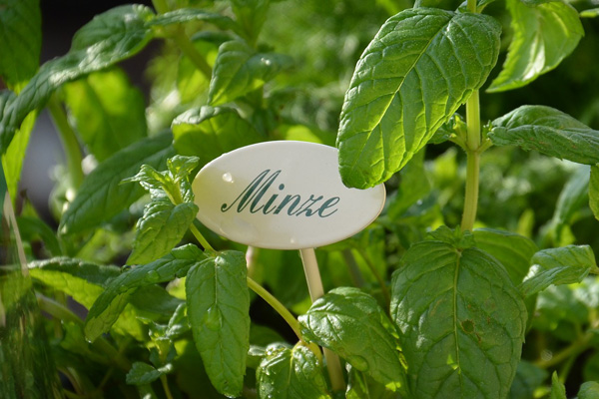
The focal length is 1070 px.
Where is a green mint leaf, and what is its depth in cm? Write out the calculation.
Position in the image: (411, 88)
Endpoints: (341, 176), (471, 14)
Span in the image = √((471 − 341)² + (176 − 14)²) = 208 px
True span ≈ 6.5 cm
Depth = focal length × true span ÷ span in the image = 1070 × 6.5 ÷ 208 = 33.4 cm
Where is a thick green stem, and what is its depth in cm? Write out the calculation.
Position in the image: (471, 162)
Endpoints: (469, 2), (469, 229)
Span in the image = 229 − 2 = 227 px
True span ≈ 8.2 cm
Depth = focal length × true span ÷ span in the image = 1070 × 8.2 ÷ 227 = 38.7 cm
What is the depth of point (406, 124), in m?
0.33
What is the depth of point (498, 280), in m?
0.35
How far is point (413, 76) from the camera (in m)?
0.33
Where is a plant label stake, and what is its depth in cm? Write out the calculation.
Position in the image: (285, 204)
Endpoints: (209, 163), (348, 236)
Span in the image = √((348 − 209)² + (236 − 163)²) = 157 px
True span ≈ 5.4 cm
Depth = focal length × true span ÷ span in the image = 1070 × 5.4 ÷ 157 = 36.8 cm
